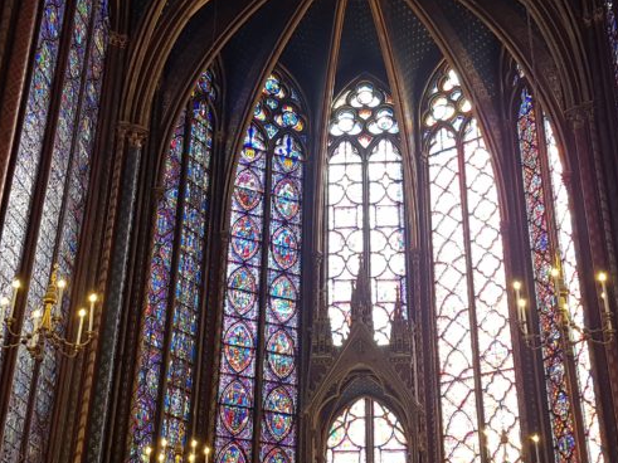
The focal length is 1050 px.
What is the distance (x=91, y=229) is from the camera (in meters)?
18.1

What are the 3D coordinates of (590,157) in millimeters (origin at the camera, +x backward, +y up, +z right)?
(-18271, 1296, 4955)

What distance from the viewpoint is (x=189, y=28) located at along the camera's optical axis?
2315 cm

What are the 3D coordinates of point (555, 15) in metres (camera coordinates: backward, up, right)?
(-19.92, 4.16, 4.76)

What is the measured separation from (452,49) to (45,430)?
1280cm

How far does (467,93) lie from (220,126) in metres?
5.84

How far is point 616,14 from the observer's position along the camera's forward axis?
17.7 m

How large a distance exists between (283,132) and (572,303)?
8.71 meters

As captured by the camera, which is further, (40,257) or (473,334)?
(473,334)

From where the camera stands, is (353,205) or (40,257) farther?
(353,205)

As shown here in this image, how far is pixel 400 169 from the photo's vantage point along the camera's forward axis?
83.1 ft

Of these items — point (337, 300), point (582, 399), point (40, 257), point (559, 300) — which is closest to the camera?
point (559, 300)

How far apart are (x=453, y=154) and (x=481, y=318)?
439cm

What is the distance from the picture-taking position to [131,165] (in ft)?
64.9

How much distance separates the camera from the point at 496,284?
74.1 ft

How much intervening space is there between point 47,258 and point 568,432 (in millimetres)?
10013

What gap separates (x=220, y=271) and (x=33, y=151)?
7.98 metres

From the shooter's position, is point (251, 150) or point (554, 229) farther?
point (251, 150)

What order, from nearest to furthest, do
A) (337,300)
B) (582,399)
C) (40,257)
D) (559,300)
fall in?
(559,300) < (40,257) < (582,399) < (337,300)

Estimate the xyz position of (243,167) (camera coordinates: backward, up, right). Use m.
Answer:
(-24.89, 1.52, -1.55)

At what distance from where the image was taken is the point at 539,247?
21.7 metres

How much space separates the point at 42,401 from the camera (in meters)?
16.4

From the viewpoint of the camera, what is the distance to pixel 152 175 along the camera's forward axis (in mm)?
21421
